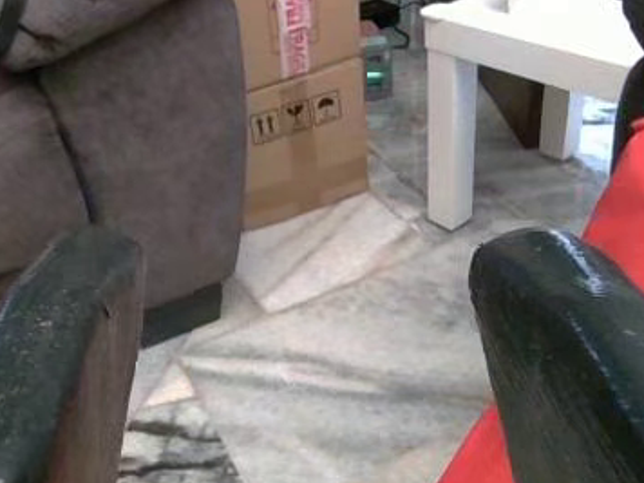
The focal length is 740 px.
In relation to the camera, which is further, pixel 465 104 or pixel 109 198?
pixel 465 104

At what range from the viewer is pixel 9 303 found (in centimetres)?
7.4

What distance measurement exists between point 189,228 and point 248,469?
10.80 inches

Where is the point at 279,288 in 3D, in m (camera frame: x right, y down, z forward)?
(-0.060, 0.063, 1.007)

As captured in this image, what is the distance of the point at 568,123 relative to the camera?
1174mm

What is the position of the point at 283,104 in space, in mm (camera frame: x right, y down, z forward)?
(-56, -194, 1030)

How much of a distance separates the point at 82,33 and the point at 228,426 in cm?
45.3

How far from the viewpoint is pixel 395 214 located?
112.0 centimetres

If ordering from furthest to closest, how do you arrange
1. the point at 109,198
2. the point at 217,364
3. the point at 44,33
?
the point at 217,364 → the point at 109,198 → the point at 44,33

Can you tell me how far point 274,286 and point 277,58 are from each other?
0.312 meters

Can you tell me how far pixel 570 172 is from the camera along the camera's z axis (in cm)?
117.6

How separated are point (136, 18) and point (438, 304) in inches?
20.46

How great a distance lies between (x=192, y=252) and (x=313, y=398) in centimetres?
22.1

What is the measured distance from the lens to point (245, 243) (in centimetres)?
109.0

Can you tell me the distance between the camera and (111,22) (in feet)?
2.182

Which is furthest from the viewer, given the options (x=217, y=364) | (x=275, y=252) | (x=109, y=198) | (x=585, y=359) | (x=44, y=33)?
(x=275, y=252)

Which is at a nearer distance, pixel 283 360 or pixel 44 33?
pixel 44 33

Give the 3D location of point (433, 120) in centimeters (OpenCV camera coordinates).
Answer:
(14.7, -16.4, 100.1)

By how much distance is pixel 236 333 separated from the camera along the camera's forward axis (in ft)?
3.098

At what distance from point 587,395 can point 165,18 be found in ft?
2.315

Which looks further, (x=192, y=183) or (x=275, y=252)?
(x=275, y=252)

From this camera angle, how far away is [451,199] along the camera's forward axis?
105.0 centimetres

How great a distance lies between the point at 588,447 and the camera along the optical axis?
0.071m
